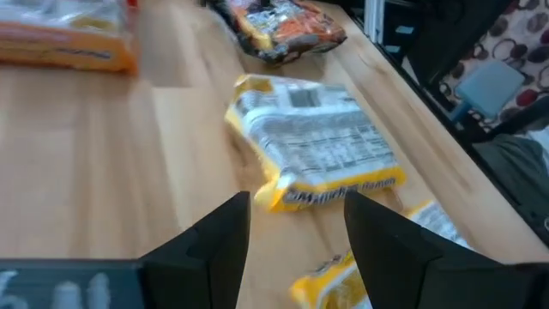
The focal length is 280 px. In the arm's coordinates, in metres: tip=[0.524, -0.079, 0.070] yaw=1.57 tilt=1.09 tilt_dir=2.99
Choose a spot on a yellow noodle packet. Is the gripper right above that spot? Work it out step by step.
Yellow noodle packet: at (305, 127)
Spot straight below the gripper: (258, 269)
Error right in the image: about 0.023 m
Error up in the image: about 0.093 m
Image right, in the arm's axes = (cos(yaw), sin(yaw)) = (cos(1.57), sin(1.57)) = (0.001, 1.000)
Image up, in the arm's axes = (-sin(yaw), cos(yaw)) = (-1.000, 0.001)
Move = error right * image right + error up * image up = 0.023 * (0.001, 1.000) + 0.093 * (-1.000, 0.001) = (-0.093, 0.023) m
Goal = tip + move = (0.524, -0.079) + (-0.093, 0.023) = (0.431, -0.056) m
Distance to move = sqrt((-0.093)^2 + 0.023^2) = 0.096 m
Lined up (within 0.02 m)? 0.096 >= 0.02, so no
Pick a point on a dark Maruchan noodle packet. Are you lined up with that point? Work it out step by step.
Dark Maruchan noodle packet: at (283, 29)
Spot straight below the gripper: (258, 269)
Error right in the image: about 0.005 m
Error up in the image: about 0.220 m
Image right, in the arm's axes = (cos(yaw), sin(yaw)) = (cos(1.57), sin(1.57)) = (0.001, 1.000)
Image up, in the arm's axes = (-sin(yaw), cos(yaw)) = (-1.000, 0.001)
Move = error right * image right + error up * image up = 0.005 * (0.001, 1.000) + 0.220 * (-1.000, 0.001) = (-0.220, 0.005) m
Goal = tip + move = (0.524, -0.079) + (-0.220, 0.005) = (0.304, -0.074) m
Distance to move = sqrt((-0.220)^2 + 0.005^2) = 0.220 m
Lined up (within 0.02 m)? 0.220 >= 0.02, so no
